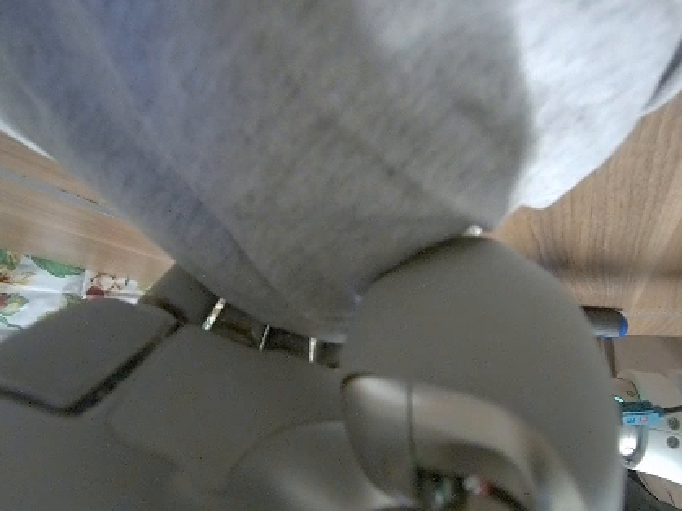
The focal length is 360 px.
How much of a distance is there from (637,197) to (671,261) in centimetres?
13.8

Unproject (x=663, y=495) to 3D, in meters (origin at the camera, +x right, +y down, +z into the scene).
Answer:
(0.803, 0.554, 0.893)

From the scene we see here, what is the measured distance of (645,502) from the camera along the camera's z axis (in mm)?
955

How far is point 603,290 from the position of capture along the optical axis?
1.246 feet

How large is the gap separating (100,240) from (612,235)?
0.439m

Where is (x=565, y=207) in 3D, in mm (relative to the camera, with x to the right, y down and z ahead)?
(133, -26, 214)

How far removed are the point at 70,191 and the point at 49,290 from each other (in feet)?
0.983

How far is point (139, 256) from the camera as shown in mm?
406

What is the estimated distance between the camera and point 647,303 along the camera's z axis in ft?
1.373

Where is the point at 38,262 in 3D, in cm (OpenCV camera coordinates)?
(-38.4, 0.9, 45.7)

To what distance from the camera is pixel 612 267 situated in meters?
0.312

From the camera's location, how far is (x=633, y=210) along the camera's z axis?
8.31 inches

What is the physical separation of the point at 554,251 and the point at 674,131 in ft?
0.494

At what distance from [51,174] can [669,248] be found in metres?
0.426

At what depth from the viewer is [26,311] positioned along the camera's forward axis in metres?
0.447

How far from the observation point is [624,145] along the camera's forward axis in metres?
0.157

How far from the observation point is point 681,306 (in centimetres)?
42.0
